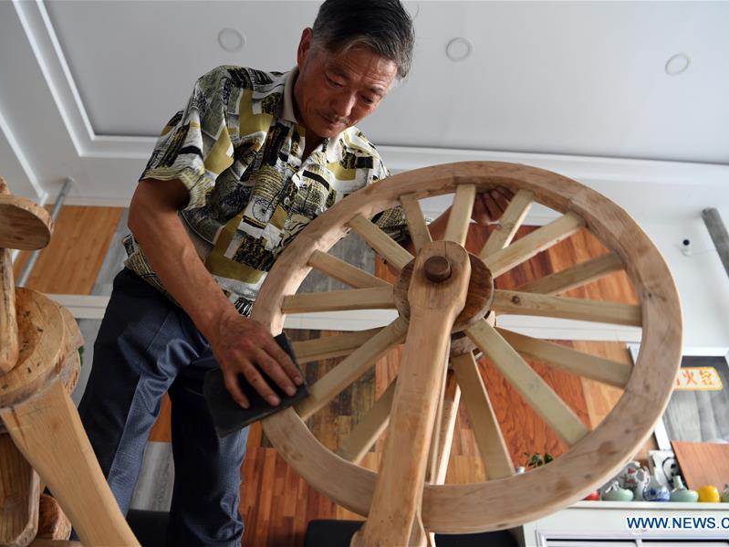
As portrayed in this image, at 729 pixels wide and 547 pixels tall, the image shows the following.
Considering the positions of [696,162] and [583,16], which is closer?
[583,16]

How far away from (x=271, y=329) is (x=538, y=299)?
445mm

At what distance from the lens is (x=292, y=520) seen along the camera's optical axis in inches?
107

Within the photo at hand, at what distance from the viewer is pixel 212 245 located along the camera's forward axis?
53.0 inches

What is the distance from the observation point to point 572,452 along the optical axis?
79 cm

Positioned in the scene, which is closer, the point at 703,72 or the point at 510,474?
the point at 510,474

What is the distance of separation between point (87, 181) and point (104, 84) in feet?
2.32

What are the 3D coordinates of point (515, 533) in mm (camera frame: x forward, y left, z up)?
(2527, -629, -1081)

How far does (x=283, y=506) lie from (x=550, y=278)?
6.89 ft

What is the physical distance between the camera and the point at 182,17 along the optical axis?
323 centimetres

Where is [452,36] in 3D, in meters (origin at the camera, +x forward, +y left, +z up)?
(3.28, -0.47, 1.28)

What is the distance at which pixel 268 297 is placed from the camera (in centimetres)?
104

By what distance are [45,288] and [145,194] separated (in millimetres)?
2856

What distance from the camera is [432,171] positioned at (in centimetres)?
116

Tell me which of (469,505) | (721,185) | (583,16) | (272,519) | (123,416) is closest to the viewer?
(469,505)

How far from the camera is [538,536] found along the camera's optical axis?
97.9 inches

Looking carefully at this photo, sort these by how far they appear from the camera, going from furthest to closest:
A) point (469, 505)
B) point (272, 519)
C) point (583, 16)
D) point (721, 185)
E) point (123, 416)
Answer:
point (721, 185) > point (583, 16) > point (272, 519) > point (123, 416) > point (469, 505)

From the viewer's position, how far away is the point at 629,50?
336 cm

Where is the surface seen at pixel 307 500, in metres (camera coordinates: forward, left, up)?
(2.78, 0.26, -1.04)

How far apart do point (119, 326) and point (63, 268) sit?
2713 millimetres

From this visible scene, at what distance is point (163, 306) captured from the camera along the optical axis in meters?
1.33

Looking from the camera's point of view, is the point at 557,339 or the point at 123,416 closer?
the point at 123,416

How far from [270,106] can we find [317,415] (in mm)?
1971
